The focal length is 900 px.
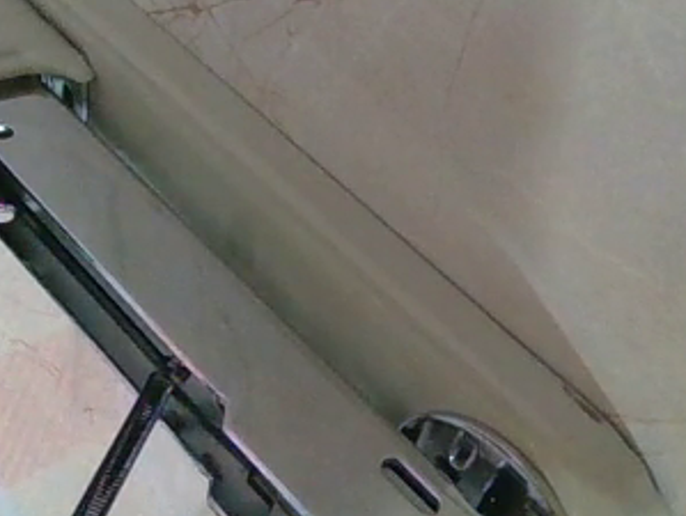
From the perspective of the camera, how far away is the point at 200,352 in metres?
0.106

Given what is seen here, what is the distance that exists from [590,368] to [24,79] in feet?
0.293

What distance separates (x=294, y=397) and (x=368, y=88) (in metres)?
0.037

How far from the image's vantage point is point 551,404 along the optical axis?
3.71 inches

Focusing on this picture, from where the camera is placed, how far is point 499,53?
0.089 metres

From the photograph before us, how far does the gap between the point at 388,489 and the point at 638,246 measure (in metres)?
0.037

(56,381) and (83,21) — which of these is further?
(56,381)

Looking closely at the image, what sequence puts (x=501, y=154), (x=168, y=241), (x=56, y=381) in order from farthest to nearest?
(x=56, y=381)
(x=168, y=241)
(x=501, y=154)

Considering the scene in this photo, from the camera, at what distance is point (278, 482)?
96 mm

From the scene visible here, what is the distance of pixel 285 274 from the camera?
0.375 feet

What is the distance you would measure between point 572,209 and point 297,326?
0.042m

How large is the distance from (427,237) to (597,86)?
0.031 m

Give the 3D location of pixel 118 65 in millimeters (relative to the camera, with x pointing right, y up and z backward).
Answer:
(-31, 27, -130)

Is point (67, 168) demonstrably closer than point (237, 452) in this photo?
No

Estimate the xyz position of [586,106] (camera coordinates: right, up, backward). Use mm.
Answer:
(23, 14, -83)

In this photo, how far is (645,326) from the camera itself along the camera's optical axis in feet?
0.284

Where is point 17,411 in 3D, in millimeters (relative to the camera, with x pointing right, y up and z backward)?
(-91, -43, -260)

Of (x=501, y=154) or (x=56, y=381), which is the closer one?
(x=501, y=154)

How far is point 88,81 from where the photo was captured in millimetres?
133

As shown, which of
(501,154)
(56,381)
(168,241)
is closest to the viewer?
(501,154)

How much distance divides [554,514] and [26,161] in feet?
0.264

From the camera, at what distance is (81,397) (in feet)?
0.708

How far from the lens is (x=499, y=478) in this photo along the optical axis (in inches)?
3.79
